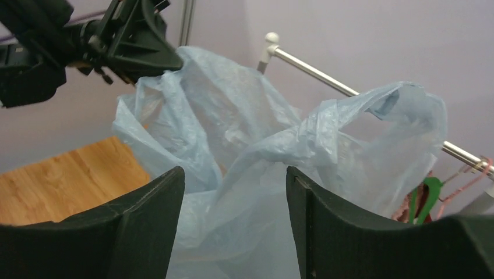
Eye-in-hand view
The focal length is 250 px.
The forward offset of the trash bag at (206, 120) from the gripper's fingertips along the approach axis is 115 mm.
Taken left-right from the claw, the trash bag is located 37 mm left.
